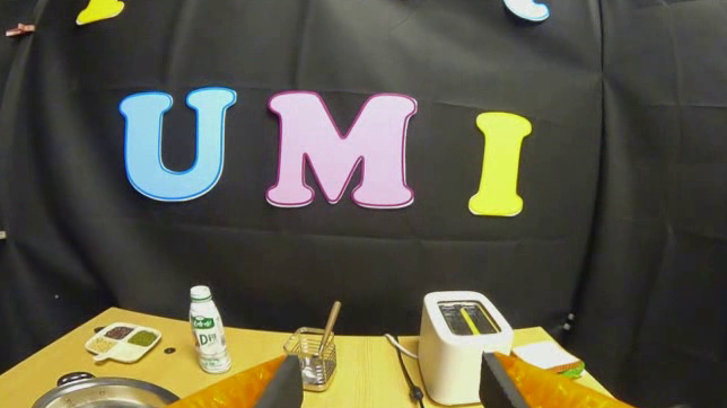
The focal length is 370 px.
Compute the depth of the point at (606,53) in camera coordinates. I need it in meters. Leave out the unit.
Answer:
0.946
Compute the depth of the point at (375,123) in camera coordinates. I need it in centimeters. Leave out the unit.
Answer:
87.8
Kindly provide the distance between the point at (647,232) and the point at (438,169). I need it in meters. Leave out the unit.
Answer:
0.633
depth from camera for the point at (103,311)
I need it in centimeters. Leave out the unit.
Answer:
81.8
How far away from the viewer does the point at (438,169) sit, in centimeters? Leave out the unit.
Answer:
90.9
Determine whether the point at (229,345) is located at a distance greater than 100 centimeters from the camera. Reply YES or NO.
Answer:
NO.
